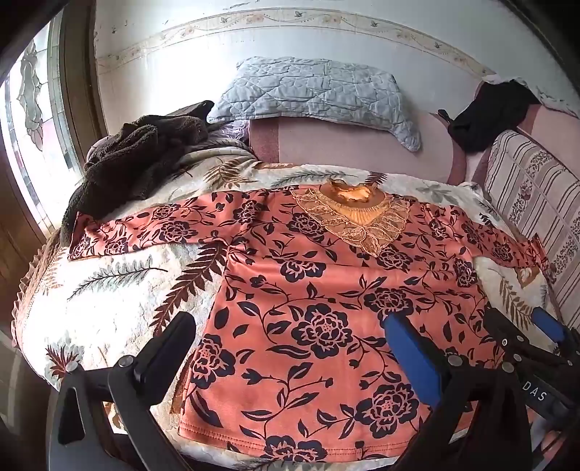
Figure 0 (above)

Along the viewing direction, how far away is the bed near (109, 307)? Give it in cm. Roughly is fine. I'd estimate 26 cm.
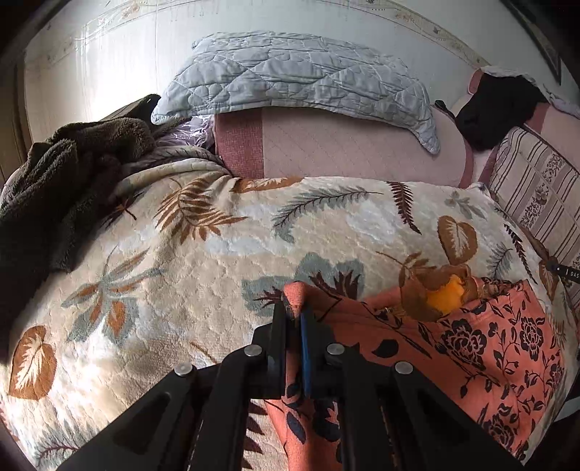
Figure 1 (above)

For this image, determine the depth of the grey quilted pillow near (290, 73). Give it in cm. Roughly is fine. Roughly 28 cm from the viewpoint.
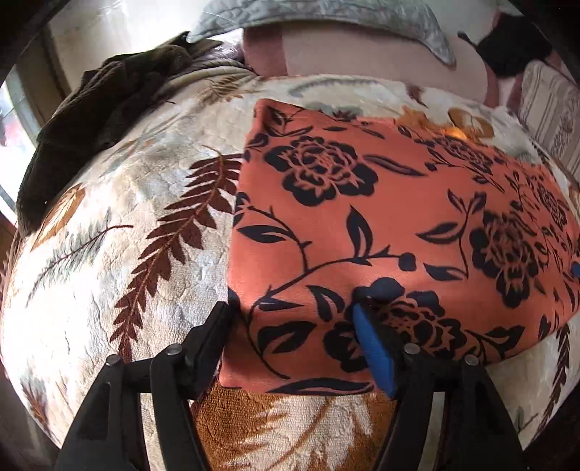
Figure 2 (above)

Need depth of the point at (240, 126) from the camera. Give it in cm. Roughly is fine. Roughly 24 cm from the viewpoint.
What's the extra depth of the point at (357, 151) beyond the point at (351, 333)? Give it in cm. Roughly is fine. by 6 cm
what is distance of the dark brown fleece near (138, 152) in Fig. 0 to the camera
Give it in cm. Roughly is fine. Around 44 cm.
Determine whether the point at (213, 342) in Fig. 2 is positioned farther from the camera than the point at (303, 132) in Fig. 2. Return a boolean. false
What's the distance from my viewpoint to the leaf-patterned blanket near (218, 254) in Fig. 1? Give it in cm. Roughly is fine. 27 cm, roughly.
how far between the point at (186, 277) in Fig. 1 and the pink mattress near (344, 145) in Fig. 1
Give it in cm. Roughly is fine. Somewhere around 40 cm.
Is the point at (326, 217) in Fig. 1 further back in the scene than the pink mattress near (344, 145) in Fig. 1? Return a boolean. false
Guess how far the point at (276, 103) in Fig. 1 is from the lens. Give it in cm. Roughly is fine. 33 cm from the camera.
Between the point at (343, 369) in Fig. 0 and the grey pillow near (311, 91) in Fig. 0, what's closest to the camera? Pretty sure it's the point at (343, 369) in Fig. 0.
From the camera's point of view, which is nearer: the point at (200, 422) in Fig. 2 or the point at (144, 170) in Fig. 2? The point at (200, 422) in Fig. 2.
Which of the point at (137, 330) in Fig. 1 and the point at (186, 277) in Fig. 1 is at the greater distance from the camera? The point at (186, 277) in Fig. 1 is further.
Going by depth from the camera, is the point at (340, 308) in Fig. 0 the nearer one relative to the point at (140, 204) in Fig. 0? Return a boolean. true
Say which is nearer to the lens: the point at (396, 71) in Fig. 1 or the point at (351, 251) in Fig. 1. The point at (351, 251) in Fig. 1 is nearer the lens.
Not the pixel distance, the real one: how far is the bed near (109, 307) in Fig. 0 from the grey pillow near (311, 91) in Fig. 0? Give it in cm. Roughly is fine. It's about 65 cm.
